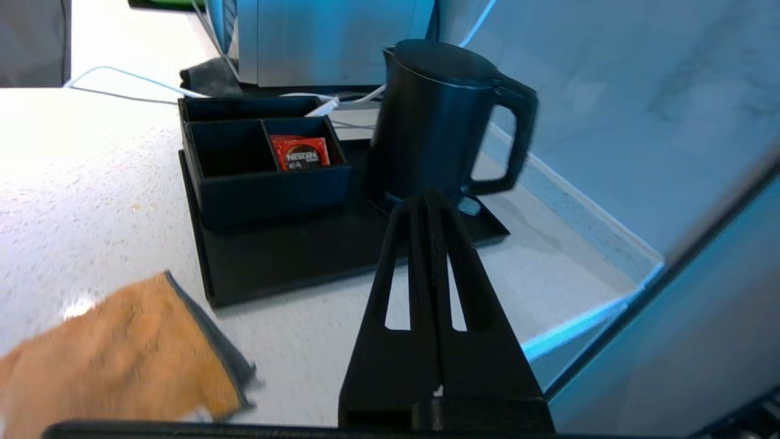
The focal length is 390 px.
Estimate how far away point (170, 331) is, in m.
0.312
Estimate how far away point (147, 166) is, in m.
0.463
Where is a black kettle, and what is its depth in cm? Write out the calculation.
Location: (436, 122)
Edges: (376, 121), (525, 158)
Apparent size = sqrt((525 - 376)^2 + (158 - 121)^2) = 154 px
Physical size: about 17.5 cm
Distance from the camera = focal length * physical size / apparent size = 390 * 17.5 / 154 = 44.3 cm
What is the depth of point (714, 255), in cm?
44.4
